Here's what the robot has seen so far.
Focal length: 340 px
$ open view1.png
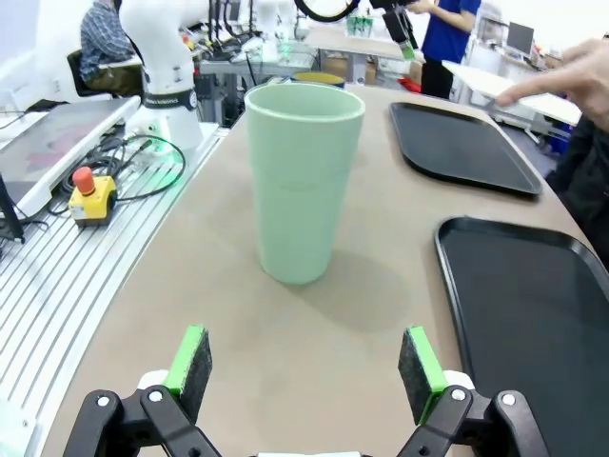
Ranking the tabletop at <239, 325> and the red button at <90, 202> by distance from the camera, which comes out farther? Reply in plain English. I'd go with the red button.
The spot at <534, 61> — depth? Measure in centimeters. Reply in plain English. The camera is 302.9 cm from the spot at <534, 61>.
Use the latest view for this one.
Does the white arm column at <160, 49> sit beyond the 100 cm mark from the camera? no
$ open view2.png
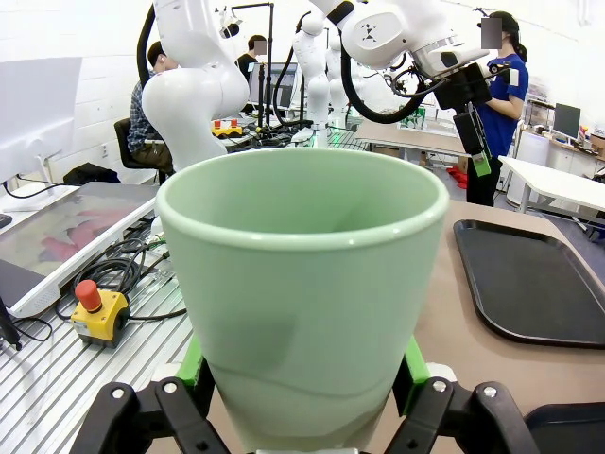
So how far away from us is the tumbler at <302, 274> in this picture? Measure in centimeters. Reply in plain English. The camera is 6.3 cm from the tumbler at <302, 274>.
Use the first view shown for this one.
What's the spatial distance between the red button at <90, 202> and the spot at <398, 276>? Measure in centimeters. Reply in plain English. Straight line: 52.2 cm.
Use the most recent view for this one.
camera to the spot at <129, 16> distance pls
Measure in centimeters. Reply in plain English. That's 248.5 cm.
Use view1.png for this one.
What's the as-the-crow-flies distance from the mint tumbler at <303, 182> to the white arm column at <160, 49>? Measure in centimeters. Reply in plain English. It comes to 59.1 cm.
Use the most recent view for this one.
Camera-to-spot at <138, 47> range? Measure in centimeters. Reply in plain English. 57.4 cm.
